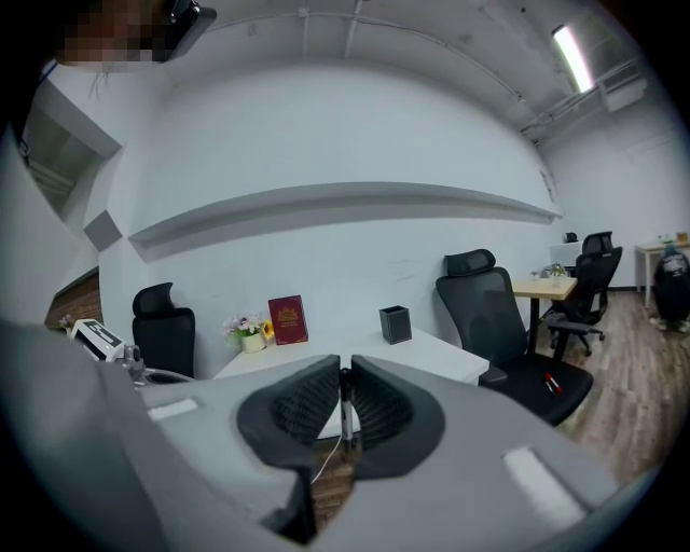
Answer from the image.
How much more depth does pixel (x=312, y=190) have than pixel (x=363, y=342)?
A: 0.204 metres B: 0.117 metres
B
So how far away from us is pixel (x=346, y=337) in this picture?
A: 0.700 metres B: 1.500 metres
A
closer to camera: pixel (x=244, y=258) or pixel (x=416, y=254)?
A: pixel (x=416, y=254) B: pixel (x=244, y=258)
B
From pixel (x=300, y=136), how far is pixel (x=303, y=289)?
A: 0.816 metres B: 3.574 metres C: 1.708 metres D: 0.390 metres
A
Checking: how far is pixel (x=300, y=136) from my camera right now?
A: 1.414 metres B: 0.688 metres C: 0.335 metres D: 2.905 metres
B
